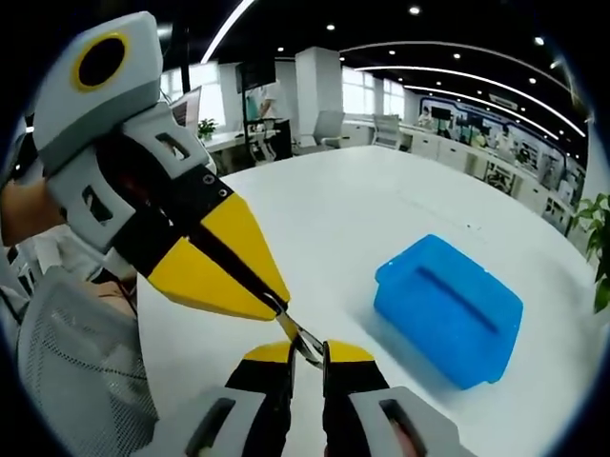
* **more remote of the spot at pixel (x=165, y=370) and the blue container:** The blue container.
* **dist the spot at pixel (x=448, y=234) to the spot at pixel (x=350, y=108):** 508.2 cm.
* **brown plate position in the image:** Not in the image.
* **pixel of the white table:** (x=362, y=209)
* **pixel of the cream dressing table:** Not found.
